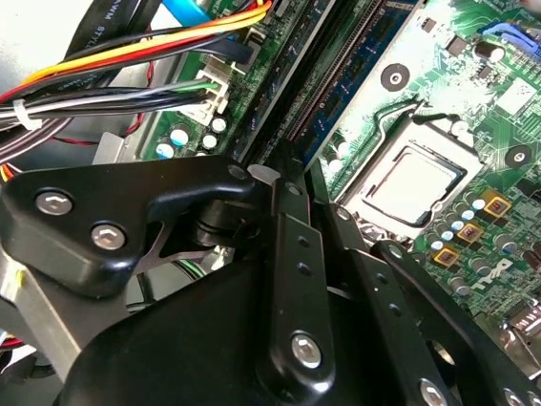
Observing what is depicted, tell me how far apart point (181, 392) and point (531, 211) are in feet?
0.669

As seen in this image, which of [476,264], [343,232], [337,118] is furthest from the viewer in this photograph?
[476,264]

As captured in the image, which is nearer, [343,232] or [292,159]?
[343,232]

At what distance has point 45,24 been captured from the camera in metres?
0.159

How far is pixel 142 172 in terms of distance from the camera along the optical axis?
0.095m

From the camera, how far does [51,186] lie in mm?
76

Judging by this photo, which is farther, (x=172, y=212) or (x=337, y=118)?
(x=337, y=118)

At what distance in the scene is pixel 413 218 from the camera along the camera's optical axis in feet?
0.623

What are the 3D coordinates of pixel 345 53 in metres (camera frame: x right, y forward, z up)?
(0.029, 0.146, 0.058)

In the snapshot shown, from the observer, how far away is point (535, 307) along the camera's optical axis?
0.229 m

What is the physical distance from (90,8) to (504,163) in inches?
7.20

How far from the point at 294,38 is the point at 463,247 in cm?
14.6

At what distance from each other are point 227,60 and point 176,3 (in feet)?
0.128

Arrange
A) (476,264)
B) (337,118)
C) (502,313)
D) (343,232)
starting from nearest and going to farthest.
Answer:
(343,232) < (337,118) < (476,264) < (502,313)

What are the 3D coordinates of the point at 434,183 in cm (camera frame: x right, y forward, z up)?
(7.8, 18.0, 0.9)

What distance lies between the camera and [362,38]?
14.3 centimetres

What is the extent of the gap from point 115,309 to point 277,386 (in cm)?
3.3

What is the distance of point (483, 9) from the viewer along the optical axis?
144 mm

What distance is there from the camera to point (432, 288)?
0.367 feet

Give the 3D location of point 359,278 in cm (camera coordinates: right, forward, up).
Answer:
(2.2, 9.7, -1.9)

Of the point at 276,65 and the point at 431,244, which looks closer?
the point at 276,65

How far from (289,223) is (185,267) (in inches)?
5.18

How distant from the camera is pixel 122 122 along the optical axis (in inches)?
7.02
